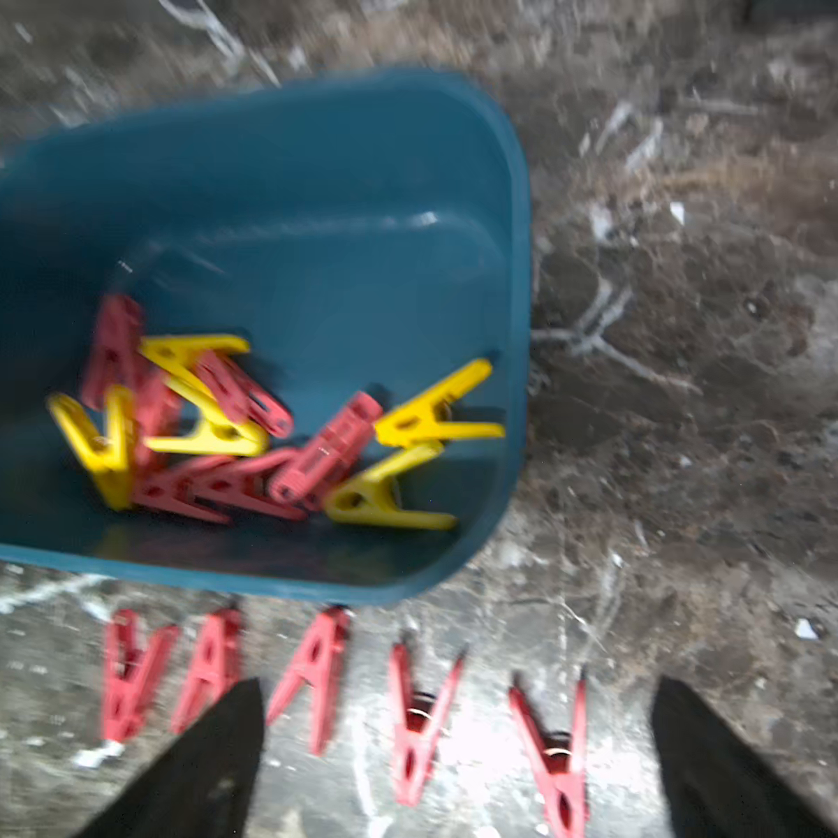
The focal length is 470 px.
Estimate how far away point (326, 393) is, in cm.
22.4
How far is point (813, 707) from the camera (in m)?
0.168
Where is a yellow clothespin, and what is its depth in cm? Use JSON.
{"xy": [361, 501], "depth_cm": 20.8}
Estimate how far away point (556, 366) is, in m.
0.202
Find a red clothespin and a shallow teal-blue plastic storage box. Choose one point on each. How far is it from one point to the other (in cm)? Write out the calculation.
Red clothespin: pixel (315, 665), depth ~ 20.2 cm
Shallow teal-blue plastic storage box: pixel (315, 216), depth ~ 22.9 cm
Difference in the image plane ~ 19.1 cm
Depth difference = 22.9 - 20.2 = 2.7 cm
Total distance = sqrt(difference in the image plane**2 + depth difference**2) = sqrt(19.1**2 + 2.7**2) = 19.3 cm
